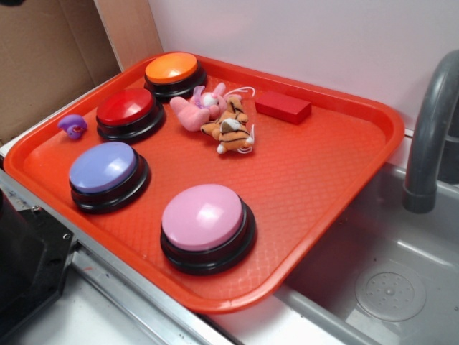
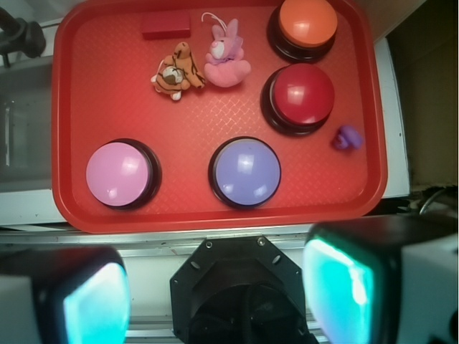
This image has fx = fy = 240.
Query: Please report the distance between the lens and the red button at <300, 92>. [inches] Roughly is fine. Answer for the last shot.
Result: approx. 10 inches
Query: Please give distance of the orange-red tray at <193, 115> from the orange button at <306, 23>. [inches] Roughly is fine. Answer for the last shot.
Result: approx. 7 inches
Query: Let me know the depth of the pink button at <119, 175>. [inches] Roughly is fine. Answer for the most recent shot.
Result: approx. 10 inches
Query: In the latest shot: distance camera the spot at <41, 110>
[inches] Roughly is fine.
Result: approx. 11 inches
